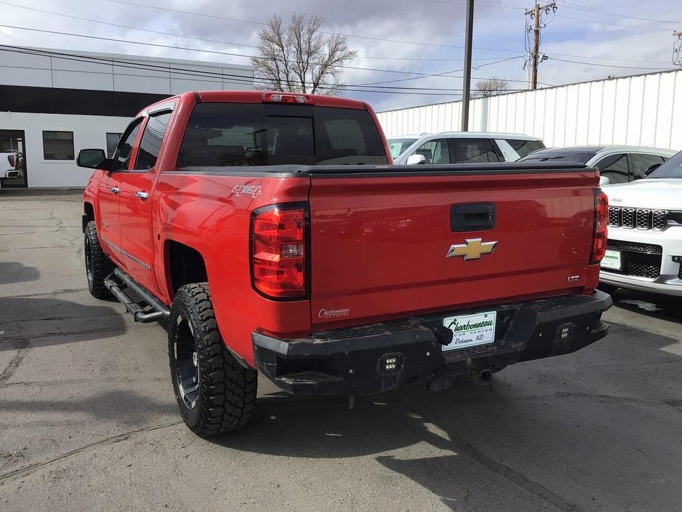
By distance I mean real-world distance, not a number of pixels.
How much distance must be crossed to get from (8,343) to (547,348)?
445 cm

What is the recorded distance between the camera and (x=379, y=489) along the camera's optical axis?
2.82 meters

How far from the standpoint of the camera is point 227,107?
13.5 feet

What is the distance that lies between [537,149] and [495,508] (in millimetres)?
9709

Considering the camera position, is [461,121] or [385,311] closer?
[385,311]

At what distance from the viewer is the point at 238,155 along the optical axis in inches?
164

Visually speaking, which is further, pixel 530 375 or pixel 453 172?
pixel 530 375

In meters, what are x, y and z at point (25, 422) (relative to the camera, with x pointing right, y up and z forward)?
(-1.92, -1.01, 3.50)

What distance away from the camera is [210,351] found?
300 centimetres

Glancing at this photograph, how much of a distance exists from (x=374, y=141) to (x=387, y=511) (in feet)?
9.68

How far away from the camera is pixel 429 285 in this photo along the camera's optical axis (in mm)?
2814

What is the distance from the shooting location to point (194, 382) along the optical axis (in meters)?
3.48

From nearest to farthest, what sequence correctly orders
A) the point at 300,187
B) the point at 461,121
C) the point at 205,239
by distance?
the point at 300,187 → the point at 205,239 → the point at 461,121

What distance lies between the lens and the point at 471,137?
10.3 metres

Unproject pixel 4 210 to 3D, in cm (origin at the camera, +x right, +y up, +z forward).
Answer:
(-1008, 137, 1725)

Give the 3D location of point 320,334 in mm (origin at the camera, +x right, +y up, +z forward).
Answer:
(-91, -351, 2586)

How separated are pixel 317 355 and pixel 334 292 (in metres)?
0.29

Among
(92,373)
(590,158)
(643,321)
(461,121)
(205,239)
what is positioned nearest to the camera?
(205,239)

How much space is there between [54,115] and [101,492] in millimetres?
29487

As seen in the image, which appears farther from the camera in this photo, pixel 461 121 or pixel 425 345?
pixel 461 121

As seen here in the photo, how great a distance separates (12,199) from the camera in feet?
70.8

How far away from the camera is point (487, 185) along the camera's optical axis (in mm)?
2896

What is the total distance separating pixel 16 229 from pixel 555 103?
1329cm
